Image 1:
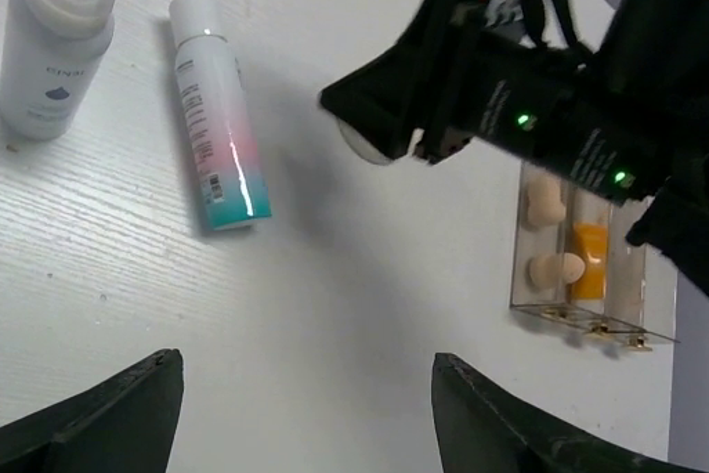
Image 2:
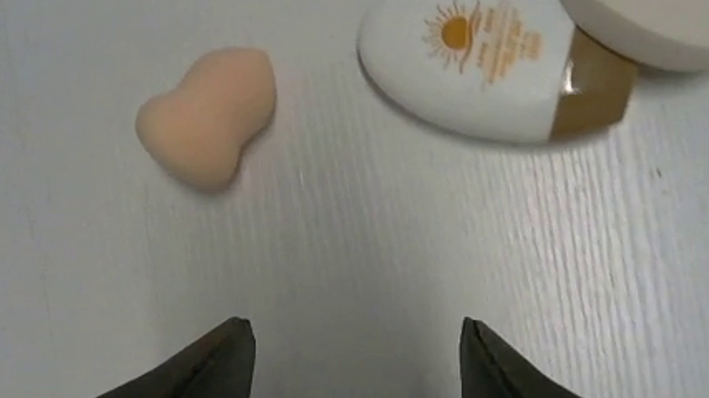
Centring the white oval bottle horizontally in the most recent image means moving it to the left.
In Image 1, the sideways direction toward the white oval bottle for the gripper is left.
